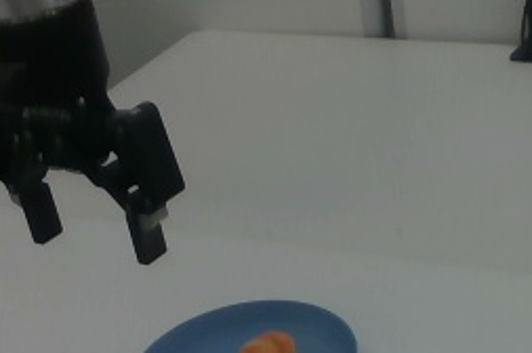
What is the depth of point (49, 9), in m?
0.730
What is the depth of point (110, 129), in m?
0.766
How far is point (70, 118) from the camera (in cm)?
76.9
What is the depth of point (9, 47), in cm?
72.8
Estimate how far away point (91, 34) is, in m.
0.753
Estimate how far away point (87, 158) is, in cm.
77.3
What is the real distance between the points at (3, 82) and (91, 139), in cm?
6.0
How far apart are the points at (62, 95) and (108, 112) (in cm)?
3.2
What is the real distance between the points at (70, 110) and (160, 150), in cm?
5.9
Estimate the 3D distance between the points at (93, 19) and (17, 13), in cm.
5.5
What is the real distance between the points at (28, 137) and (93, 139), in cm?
4.7
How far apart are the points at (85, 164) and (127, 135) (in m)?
0.043
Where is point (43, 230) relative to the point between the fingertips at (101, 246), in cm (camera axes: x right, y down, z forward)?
-4.2, -1.2, 1.2
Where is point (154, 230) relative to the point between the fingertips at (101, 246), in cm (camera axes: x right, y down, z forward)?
4.3, -0.8, -4.2
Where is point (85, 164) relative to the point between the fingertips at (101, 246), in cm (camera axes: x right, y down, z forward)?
0.5, -4.6, -6.3
